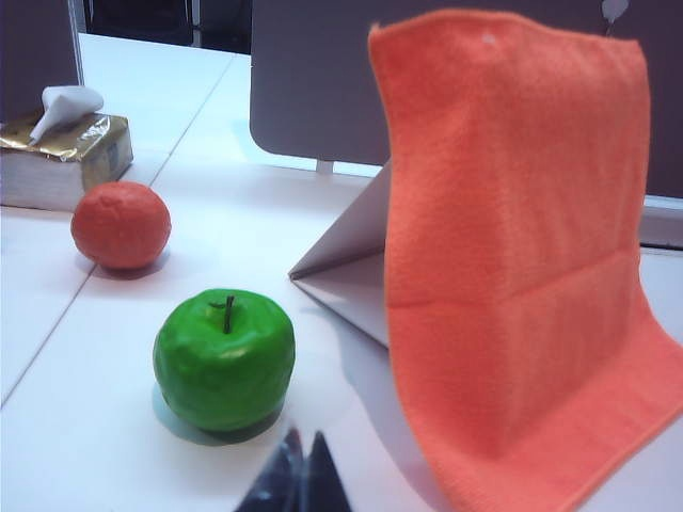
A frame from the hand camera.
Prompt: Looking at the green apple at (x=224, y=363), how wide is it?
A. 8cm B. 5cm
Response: A. 8cm

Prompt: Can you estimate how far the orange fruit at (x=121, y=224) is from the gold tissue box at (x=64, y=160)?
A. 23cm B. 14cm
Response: B. 14cm

